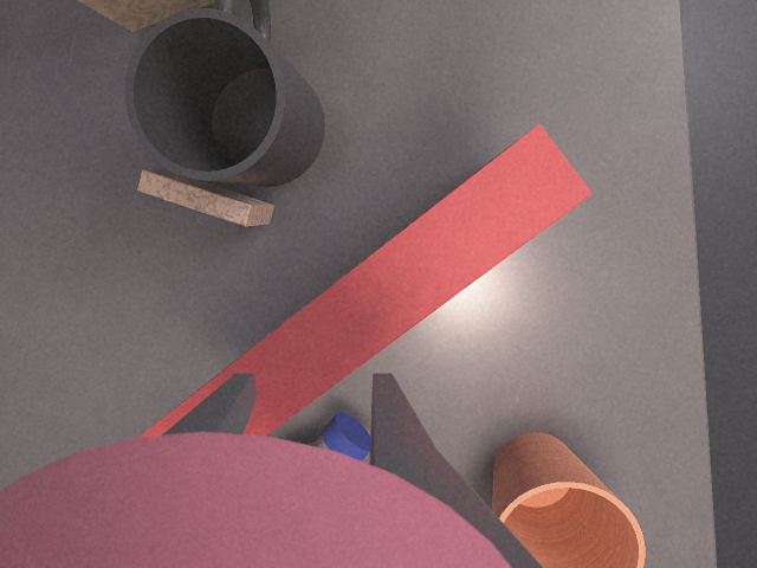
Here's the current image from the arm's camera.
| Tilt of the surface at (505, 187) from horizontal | 0° |
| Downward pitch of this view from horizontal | 80° |
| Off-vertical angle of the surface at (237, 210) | 89° |
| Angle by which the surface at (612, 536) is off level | 82° |
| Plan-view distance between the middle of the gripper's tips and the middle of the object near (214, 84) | 4.8 inches |
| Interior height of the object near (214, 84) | 3.6 inches |
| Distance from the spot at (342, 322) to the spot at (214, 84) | 8.4 inches |
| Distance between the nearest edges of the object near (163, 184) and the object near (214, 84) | 0.3 inches |
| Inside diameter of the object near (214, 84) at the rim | 2.6 inches |
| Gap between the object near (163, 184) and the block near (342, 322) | 2.2 inches |
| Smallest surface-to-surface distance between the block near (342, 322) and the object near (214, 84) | 2.6 inches |
